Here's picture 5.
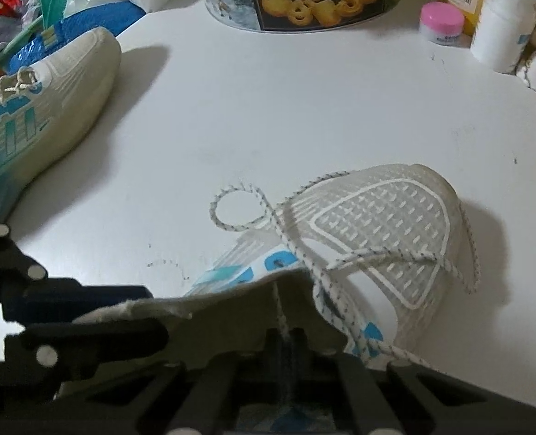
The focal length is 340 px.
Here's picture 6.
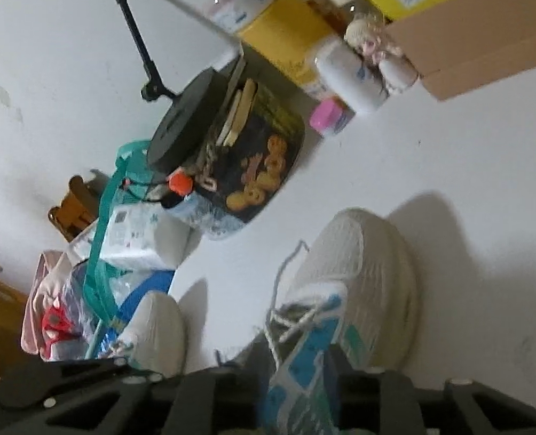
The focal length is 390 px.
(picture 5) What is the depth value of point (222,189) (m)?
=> 0.240m.
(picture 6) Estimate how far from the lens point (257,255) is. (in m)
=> 0.466m.
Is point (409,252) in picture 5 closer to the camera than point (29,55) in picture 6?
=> Yes.
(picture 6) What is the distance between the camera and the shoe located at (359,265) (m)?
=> 0.253m.
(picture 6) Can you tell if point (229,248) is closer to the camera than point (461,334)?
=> No.
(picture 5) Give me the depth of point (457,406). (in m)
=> 0.058m.
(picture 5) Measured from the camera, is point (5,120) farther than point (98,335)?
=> Yes.
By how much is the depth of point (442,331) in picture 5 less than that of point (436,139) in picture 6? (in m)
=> 0.162m.
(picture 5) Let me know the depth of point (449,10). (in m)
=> 0.244m.
